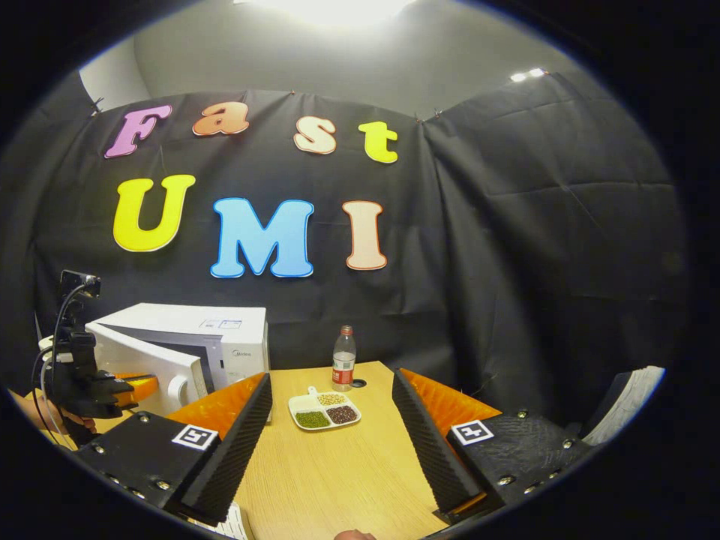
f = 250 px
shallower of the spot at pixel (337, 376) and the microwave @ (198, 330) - The microwave @ (198, 330)
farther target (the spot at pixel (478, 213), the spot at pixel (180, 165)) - The spot at pixel (478, 213)
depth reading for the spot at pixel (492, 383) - 69.1 cm
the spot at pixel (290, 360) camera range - 75.1 cm
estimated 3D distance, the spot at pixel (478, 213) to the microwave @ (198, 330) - 96.0 cm
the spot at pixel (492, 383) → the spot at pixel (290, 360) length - 74.3 cm
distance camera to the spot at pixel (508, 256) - 71.6 cm
